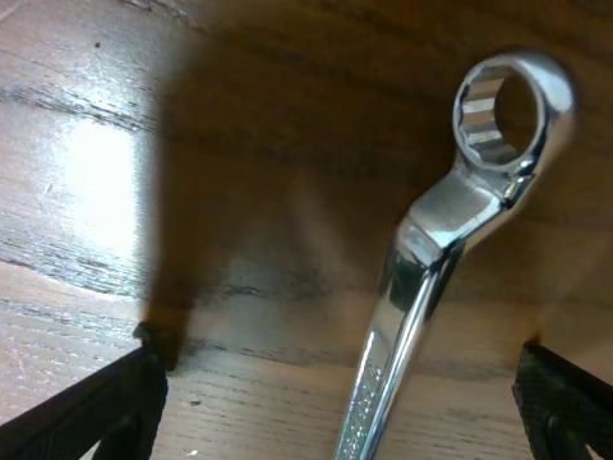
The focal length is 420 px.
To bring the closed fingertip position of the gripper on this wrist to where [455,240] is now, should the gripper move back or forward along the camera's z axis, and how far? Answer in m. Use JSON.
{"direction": "back", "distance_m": 0.027}

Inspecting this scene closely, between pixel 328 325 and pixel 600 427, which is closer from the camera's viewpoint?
pixel 600 427

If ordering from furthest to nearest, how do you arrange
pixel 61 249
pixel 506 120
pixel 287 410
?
pixel 287 410 > pixel 61 249 > pixel 506 120

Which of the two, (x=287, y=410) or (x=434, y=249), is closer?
(x=434, y=249)

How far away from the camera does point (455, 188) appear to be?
0.066 m

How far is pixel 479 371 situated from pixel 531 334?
16 mm

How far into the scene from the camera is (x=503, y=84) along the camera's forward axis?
0.058 meters

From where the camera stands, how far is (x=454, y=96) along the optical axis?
0.059 meters

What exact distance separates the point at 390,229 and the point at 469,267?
0.059 ft

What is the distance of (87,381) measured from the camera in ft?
0.251

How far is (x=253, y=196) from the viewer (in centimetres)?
7.1

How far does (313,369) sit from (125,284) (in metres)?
0.045

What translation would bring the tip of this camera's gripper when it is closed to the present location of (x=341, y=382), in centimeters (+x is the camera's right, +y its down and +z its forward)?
(0.2, 0.2, 0.5)

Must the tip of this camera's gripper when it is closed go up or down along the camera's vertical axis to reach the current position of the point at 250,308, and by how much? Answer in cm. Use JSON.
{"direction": "up", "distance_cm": 1.8}

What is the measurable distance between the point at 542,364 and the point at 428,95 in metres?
0.060

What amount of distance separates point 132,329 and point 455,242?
7.0cm

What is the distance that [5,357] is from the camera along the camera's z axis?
10.2 cm

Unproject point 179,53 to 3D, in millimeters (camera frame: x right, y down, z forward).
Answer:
(-18, -25, 59)

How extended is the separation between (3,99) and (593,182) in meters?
0.093

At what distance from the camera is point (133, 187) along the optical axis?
7.2 cm

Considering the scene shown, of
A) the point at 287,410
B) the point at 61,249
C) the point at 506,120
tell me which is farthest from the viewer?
the point at 287,410

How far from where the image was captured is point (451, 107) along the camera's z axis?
0.196 feet

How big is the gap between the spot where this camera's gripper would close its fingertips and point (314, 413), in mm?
19

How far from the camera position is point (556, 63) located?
2.14 inches

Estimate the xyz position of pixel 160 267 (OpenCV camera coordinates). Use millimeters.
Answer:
(-28, 7, 82)

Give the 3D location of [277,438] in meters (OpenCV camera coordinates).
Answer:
(-0.008, 0.058, 0.116)
